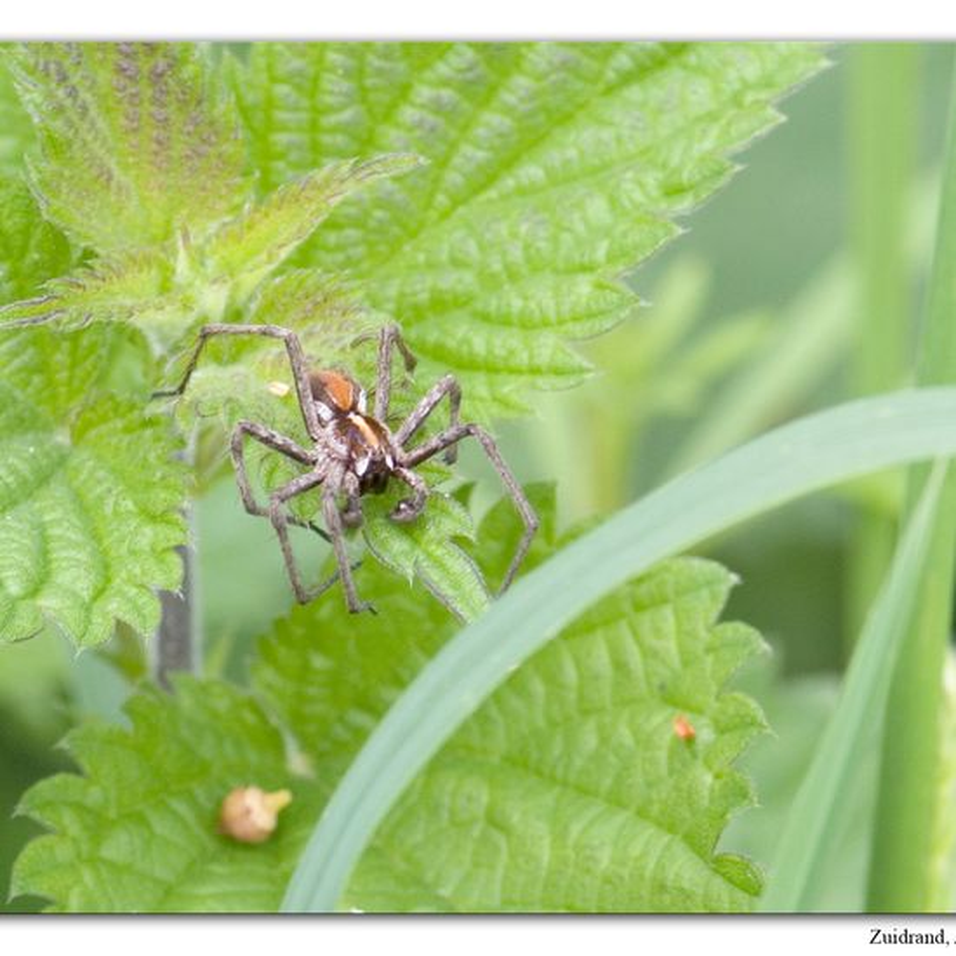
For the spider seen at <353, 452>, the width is 2.9 centimetres.
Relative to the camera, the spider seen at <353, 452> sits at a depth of 18.4 centimetres.
